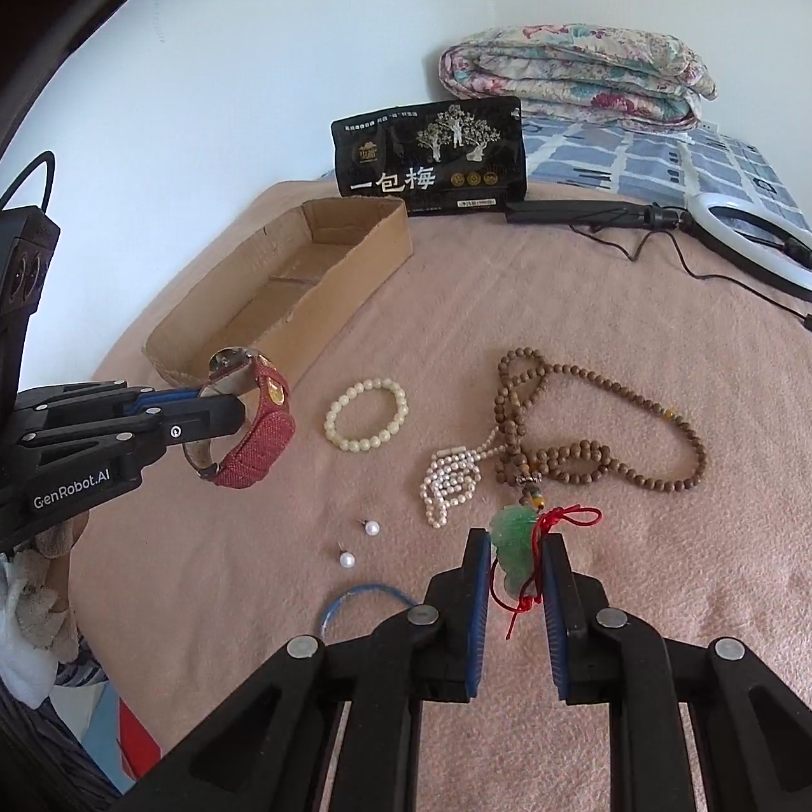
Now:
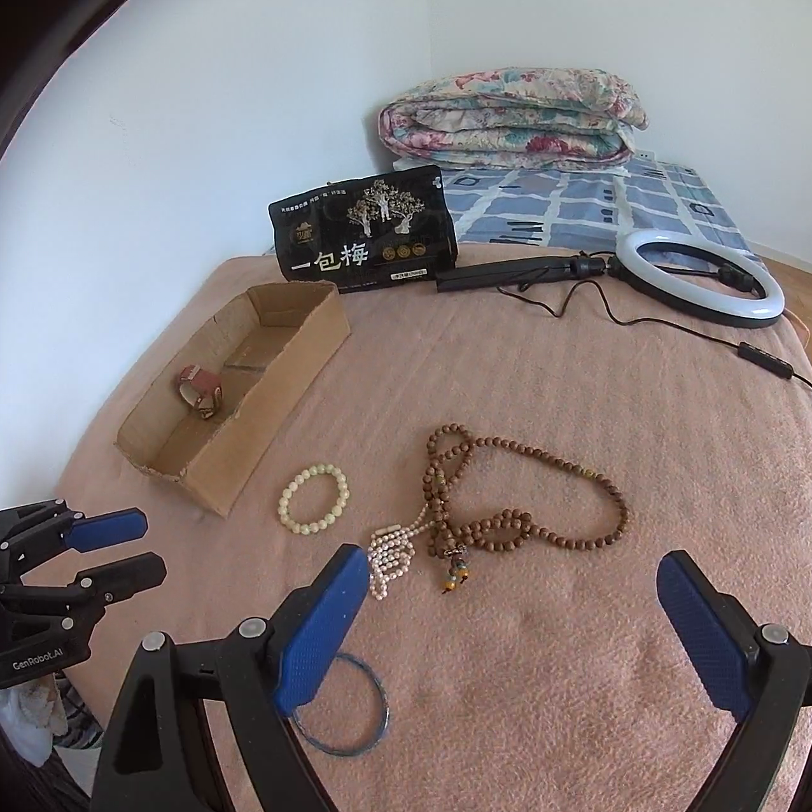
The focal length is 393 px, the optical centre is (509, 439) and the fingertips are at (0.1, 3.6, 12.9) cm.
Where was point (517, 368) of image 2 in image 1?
[592, 302]
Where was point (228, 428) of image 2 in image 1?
[274, 333]
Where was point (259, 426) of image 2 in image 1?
[309, 335]
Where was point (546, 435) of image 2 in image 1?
[625, 370]
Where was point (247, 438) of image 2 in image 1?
[295, 346]
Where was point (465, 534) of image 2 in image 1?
[540, 461]
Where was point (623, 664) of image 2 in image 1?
[692, 618]
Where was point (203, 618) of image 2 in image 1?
[223, 541]
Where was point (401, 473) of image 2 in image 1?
[467, 393]
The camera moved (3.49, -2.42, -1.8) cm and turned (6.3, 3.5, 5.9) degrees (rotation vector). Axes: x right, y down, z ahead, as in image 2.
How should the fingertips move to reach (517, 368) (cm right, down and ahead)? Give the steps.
In image 1: (592, 302)
Lens distortion: too large to triangulate
Depth ≈ 35.6 cm
Right of the camera = (x - centre x) × depth / focal length = (517 - 509) × 35.6 / 393 = 0.7 cm
Down from the camera = (y - centre y) × depth / focal length = (368 - 439) × 35.6 / 393 = -6.4 cm
From the fingertips = (right, down, depth) - fingertips = (0.7, -6.4, 35.6) - (0.1, 3.6, 12.9) = (0.6, -10.0, 22.7) cm
Between the fingers? no
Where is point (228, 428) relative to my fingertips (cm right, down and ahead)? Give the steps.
In image 1: (274, 333)
Lens distortion: too large to triangulate
Depth ≈ 24.5 cm
Right of the camera ≈ -21.7 cm
Down from the camera ≈ -0.8 cm
From the fingertips = (right, down, depth) - fingertips = (-21.7, -0.8, 24.5) - (0.1, 3.6, 12.9) = (-21.8, -4.4, 11.6) cm
Between the fingers? no
